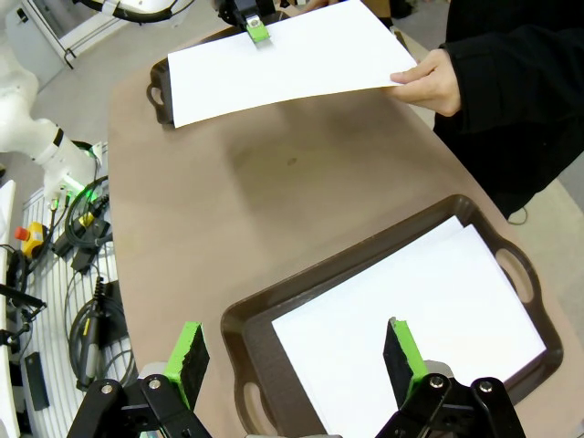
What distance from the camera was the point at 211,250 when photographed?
19.55 inches

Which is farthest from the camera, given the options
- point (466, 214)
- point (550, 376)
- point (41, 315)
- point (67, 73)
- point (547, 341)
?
point (67, 73)

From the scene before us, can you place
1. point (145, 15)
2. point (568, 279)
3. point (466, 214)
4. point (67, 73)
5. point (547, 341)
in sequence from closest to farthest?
point (547, 341)
point (466, 214)
point (145, 15)
point (568, 279)
point (67, 73)

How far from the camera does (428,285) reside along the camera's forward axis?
1.320ft

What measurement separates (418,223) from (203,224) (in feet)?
1.081

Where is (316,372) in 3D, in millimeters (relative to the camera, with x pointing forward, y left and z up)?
(382, -28, -181)

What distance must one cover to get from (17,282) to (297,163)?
2.791 ft

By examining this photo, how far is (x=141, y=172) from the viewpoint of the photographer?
61.1cm

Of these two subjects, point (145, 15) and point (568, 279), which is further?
point (568, 279)

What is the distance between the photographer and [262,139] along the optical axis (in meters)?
0.579

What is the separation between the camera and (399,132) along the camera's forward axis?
527mm

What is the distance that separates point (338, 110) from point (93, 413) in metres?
0.586

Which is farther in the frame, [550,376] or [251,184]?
[251,184]

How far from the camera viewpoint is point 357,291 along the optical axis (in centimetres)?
41.9

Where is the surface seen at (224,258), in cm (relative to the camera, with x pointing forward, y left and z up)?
(48.5, 10.3, -4.8)

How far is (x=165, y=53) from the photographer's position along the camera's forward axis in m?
2.462

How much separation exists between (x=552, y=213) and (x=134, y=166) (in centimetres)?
171.0

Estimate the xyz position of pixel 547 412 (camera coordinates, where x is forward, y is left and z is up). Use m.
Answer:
(0.289, -0.336, -0.246)

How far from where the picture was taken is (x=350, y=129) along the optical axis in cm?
55.0

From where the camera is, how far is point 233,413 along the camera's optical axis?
0.380 meters

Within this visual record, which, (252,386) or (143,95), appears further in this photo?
(143,95)

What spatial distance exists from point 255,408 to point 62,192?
78.5cm

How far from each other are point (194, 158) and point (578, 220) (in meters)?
1.718
